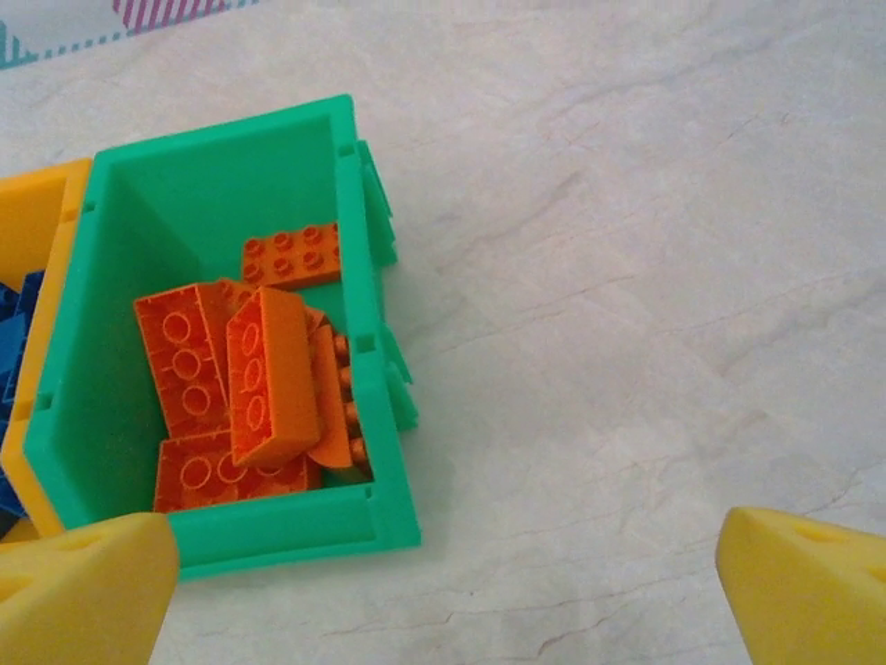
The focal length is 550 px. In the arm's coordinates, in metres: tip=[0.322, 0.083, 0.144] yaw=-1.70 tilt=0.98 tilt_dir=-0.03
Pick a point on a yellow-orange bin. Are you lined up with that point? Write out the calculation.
Yellow-orange bin: at (42, 208)
Spot straight below the gripper: (496, 594)
Offset right in the image ~ -0.195 m
Offset up in the image ~ 0.160 m
Image right, in the arm's axes = (cos(yaw), sin(yaw)) = (cos(-1.70), sin(-1.70)) = (-0.129, -0.992)
Image up, in the arm's axes = (-sin(yaw), cos(yaw)) = (0.992, -0.129)
Move = offset right * image right + offset up * image up = -0.195 * (-0.129, -0.992) + 0.160 * (0.992, -0.129) = (0.184, 0.173) m
Target = tip + move = (0.322, 0.083) + (0.184, 0.173) = (0.506, 0.256) m
Length of the move = sqrt(0.184**2 + 0.173**2) = 0.253 m
Lined up (within 0.02 m)? 0.253 >= 0.02, so no
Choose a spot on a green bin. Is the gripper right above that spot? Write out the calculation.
Green bin: at (208, 180)
Spot straight below the gripper: (496, 594)
Offset right in the image ~ -0.118 m
Offset up in the image ~ 0.170 m
Image right, in the arm's axes = (cos(yaw), sin(yaw)) = (cos(-1.70), sin(-1.70)) = (-0.129, -0.992)
Image up, in the arm's axes = (-sin(yaw), cos(yaw)) = (0.992, -0.129)
Move = offset right * image right + offset up * image up = -0.118 * (-0.129, -0.992) + 0.170 * (0.992, -0.129) = (0.184, 0.095) m
Target = tip + move = (0.322, 0.083) + (0.184, 0.095) = (0.506, 0.178) m
Length of the move = sqrt(0.184**2 + 0.095**2) = 0.207 m
Lined up (within 0.02 m)? 0.207 >= 0.02, so no
